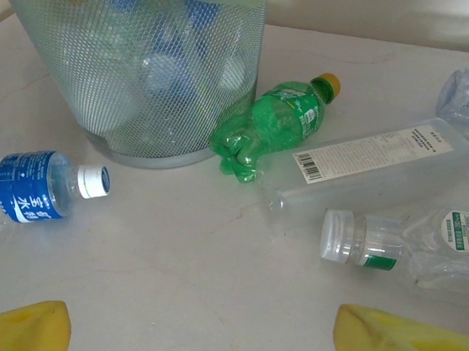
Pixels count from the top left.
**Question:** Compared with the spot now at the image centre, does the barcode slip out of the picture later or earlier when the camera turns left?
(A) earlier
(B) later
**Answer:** (A)

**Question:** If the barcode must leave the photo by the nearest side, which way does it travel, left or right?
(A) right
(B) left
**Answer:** (A)

